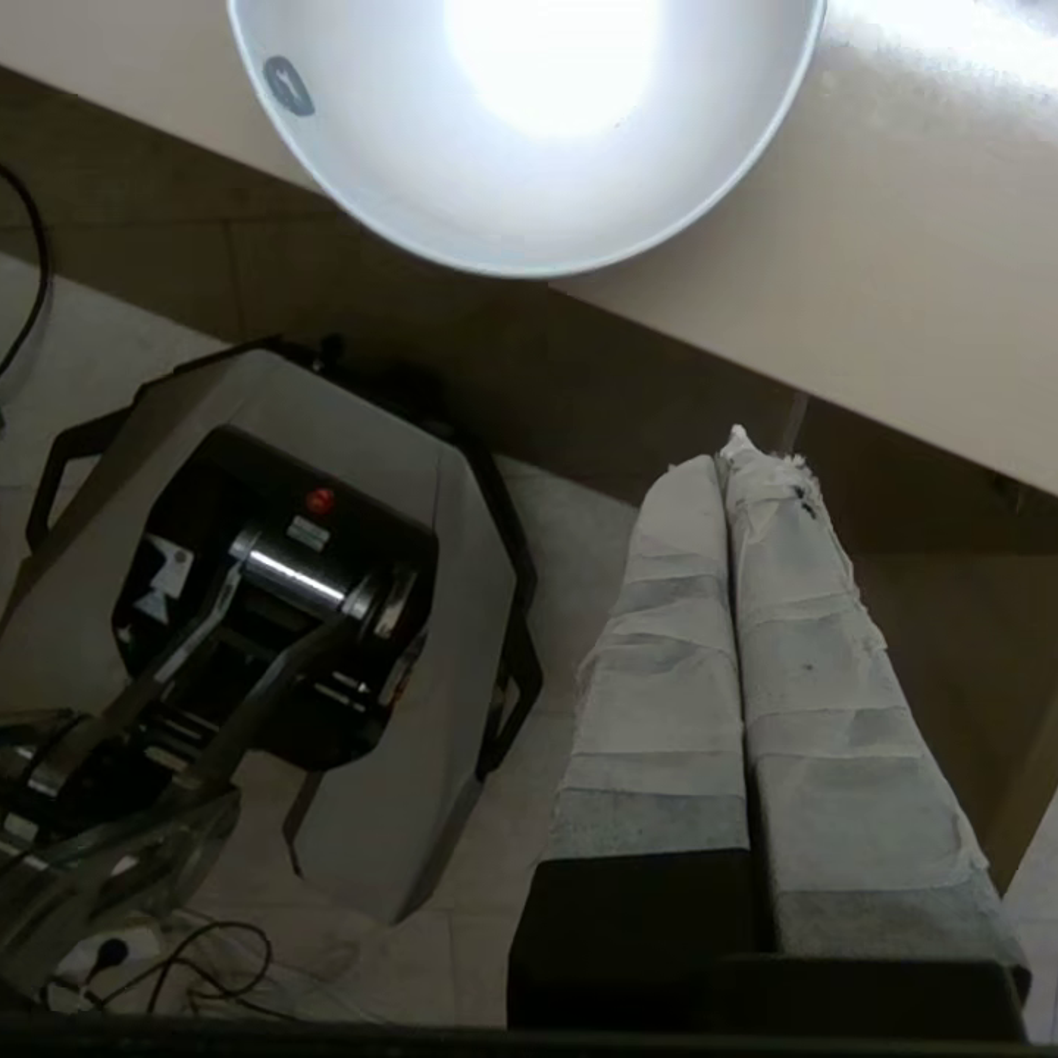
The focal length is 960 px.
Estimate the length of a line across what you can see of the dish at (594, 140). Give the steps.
Real size ≈ 9.5 cm
Edges: (282, 140), (769, 140)
Size in pixels = 769 - 282 = 487 px
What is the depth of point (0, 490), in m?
1.329
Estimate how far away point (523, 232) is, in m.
0.209
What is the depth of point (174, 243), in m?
1.223
